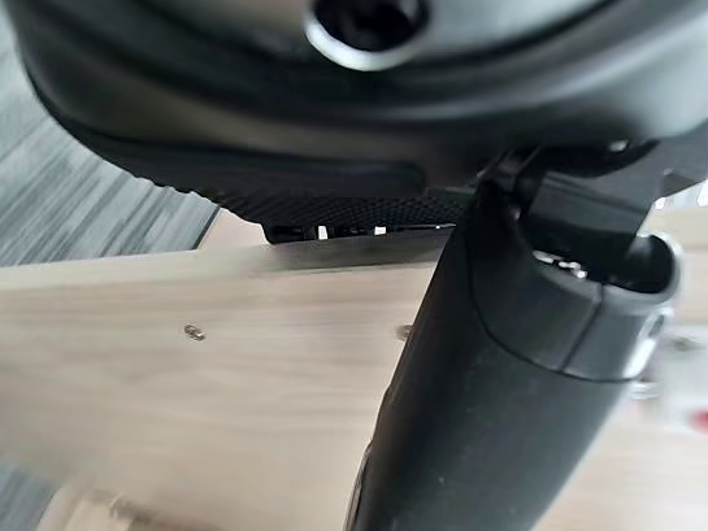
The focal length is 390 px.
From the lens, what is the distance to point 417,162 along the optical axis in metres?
0.064

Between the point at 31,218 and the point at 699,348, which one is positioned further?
the point at 31,218

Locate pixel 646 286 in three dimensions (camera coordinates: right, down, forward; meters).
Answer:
(0.042, 0.003, 0.054)

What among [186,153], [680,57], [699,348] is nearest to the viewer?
[680,57]

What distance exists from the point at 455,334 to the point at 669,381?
0.115 m

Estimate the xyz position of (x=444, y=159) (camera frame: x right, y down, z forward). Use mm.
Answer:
(14, -17, 62)

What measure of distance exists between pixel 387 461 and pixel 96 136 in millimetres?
76

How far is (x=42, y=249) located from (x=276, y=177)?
836 millimetres

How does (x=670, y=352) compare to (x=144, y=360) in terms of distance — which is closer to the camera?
(x=670, y=352)

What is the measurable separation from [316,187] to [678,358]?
126mm

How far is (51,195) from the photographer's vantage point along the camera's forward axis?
75.4 cm

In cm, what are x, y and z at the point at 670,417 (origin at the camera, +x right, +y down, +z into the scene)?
(11.8, 5.7, 13.3)

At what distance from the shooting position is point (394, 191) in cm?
7.1

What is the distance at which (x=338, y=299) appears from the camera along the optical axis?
142 mm

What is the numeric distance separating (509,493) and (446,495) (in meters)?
0.011

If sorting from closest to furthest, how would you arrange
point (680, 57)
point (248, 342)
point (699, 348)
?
1. point (680, 57)
2. point (699, 348)
3. point (248, 342)

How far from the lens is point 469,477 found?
66mm

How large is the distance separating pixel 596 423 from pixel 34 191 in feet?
2.954

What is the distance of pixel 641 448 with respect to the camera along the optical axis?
0.496 feet

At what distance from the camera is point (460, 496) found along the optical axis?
68mm

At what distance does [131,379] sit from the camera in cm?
25.2

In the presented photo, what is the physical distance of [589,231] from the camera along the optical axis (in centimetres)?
5.8

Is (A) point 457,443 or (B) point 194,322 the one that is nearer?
(A) point 457,443
